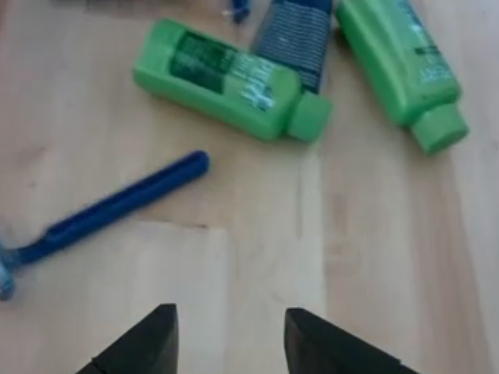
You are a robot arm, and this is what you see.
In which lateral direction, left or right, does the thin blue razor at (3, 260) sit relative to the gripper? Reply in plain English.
Left, I think.
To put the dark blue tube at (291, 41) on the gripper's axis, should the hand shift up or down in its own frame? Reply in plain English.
It's up.
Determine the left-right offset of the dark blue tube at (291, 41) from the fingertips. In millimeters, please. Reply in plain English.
43 millimetres to the right or so.
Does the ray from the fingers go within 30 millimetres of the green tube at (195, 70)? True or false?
False.
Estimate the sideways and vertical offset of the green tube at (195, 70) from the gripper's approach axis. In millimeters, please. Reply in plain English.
Move the gripper 9 millimetres to the left and 61 millimetres up.
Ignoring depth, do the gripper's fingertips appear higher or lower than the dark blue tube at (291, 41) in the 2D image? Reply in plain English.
In the 2D image, the gripper's fingertips appear lower than the dark blue tube at (291, 41).
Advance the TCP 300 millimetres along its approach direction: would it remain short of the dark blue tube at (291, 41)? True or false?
False.
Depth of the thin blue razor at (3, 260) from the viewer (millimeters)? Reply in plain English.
Around 195 millimetres.
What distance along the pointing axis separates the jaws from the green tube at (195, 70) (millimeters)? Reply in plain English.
I'd say 136 millimetres.
